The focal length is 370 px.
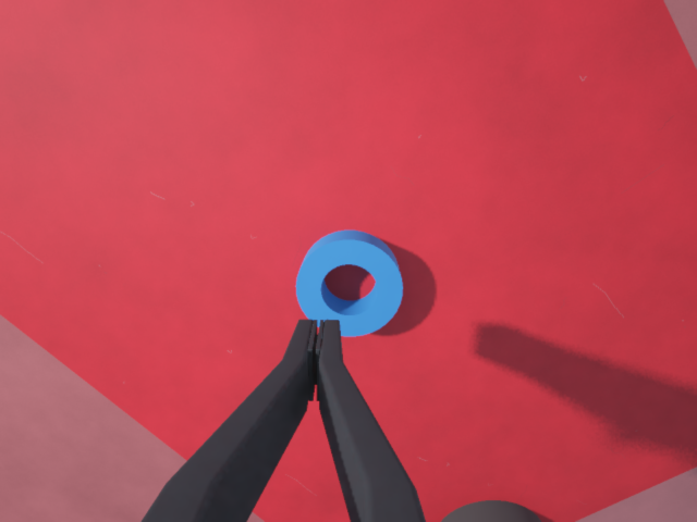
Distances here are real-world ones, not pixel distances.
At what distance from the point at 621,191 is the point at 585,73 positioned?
6.7cm

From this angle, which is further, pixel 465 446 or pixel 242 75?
pixel 465 446

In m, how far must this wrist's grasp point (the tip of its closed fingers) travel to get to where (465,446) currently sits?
0.18

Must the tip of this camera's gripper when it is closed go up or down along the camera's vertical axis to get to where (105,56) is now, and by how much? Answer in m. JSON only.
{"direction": "up", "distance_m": 0.138}

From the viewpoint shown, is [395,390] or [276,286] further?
[395,390]

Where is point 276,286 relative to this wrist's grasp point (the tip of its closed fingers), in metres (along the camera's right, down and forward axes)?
(-0.033, -0.018, 0.079)

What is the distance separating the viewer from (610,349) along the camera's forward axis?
23.9 cm

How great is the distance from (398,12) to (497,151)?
85mm

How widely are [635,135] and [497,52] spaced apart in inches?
3.37

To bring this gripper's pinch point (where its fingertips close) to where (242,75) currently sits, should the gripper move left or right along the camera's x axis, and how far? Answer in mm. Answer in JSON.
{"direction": "left", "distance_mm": 42}

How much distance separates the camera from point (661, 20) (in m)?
0.17

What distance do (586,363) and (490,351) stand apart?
64 mm

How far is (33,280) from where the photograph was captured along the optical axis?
23.6 cm

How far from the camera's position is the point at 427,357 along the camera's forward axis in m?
0.25

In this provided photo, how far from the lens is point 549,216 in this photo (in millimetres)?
210

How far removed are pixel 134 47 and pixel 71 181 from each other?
84mm

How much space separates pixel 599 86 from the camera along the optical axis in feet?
0.61

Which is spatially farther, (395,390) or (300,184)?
(395,390)

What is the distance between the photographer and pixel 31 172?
211 mm

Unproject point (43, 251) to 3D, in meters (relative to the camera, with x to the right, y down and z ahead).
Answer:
(-0.188, -0.006, 0.228)

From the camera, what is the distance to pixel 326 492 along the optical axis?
0.29m

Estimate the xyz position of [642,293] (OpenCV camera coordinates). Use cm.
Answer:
(17.7, 1.9, 22.4)

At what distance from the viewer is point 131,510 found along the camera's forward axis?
0.31 metres

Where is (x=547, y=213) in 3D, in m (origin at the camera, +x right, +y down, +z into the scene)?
(0.112, -0.027, 0.209)

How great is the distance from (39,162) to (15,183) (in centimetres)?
2.1
